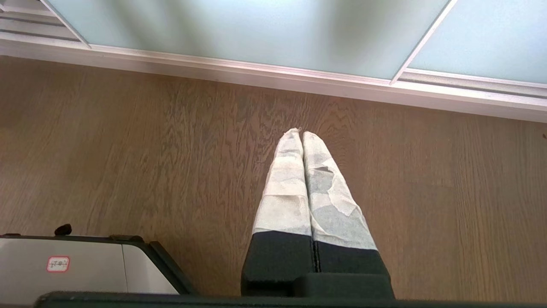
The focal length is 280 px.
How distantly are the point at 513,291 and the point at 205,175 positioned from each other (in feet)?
2.678

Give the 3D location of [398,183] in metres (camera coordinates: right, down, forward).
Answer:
(0.325, 0.075, 0.724)

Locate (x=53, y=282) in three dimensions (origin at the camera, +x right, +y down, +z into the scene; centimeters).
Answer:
(-34.0, 19.6, 41.8)

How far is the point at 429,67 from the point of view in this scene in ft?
2.083

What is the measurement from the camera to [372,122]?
0.766 m

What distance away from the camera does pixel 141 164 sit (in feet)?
2.408

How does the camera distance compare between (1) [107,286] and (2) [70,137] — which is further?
(2) [70,137]

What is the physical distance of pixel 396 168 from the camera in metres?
0.734

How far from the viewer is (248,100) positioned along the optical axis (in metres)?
0.784

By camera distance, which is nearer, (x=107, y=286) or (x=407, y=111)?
(x=107, y=286)

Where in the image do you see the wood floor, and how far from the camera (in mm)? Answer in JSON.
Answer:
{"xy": [128, 150], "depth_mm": 743}

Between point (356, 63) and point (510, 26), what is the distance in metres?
0.285

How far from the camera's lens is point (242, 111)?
775mm

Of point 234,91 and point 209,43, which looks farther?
point 234,91

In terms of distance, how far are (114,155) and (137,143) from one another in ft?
0.218

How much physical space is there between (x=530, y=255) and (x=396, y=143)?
0.429 meters

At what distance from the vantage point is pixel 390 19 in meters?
0.521

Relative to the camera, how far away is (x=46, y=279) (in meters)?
0.419
